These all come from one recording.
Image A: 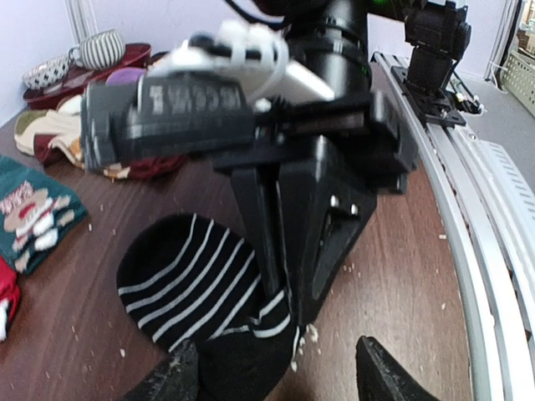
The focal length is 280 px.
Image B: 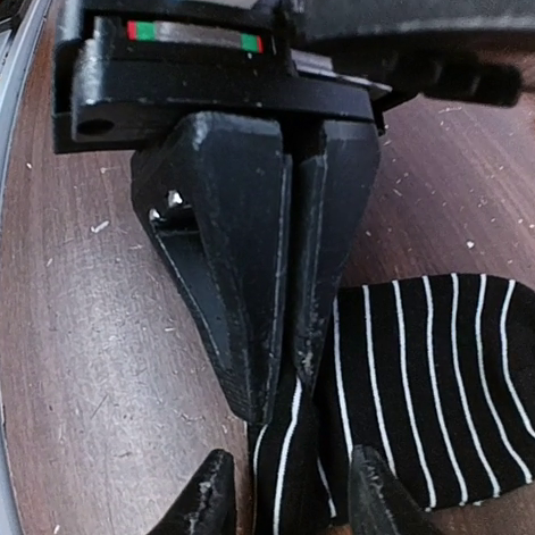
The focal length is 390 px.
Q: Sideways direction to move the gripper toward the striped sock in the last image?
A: Right
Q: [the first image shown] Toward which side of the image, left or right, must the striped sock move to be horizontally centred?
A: Right
